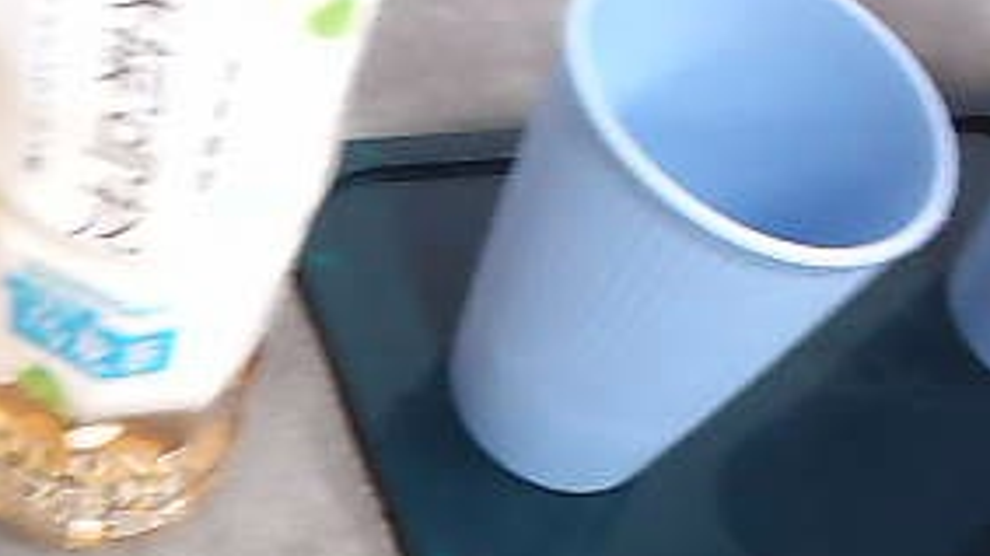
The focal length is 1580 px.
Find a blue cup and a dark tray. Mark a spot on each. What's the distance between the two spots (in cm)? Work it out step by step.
Blue cup: at (743, 145), depth ≈ 36.9 cm
Dark tray: at (876, 494), depth ≈ 42.6 cm
Offset in the image plane ≈ 9.4 cm
Depth offset = 42.6 - 36.9 = 5.7 cm
Total distance = √(offset in the image plane² + depth offset²) = √(9.4² + 5.7²) = 11.0 cm
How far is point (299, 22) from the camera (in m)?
0.227
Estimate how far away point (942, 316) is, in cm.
47.1
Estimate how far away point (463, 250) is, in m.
0.427
